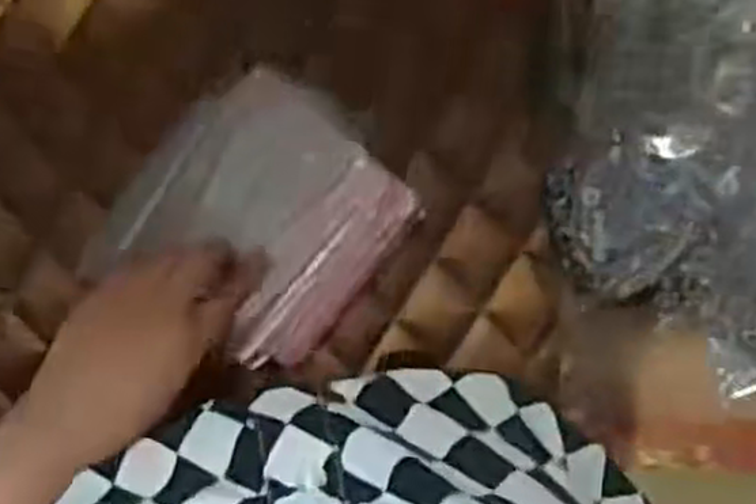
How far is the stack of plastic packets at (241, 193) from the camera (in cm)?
58.4
